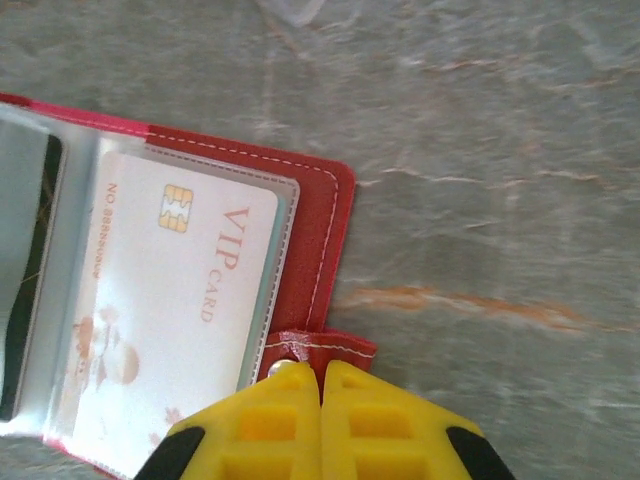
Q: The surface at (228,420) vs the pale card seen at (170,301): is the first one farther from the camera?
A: no
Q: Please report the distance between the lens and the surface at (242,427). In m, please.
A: Somewhere near 0.07 m.
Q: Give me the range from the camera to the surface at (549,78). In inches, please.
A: I'd say 3 in.
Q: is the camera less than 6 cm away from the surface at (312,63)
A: no
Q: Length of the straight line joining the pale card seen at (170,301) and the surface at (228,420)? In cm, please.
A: Roughly 5 cm.
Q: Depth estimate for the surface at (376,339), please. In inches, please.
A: About 4 in from the camera.
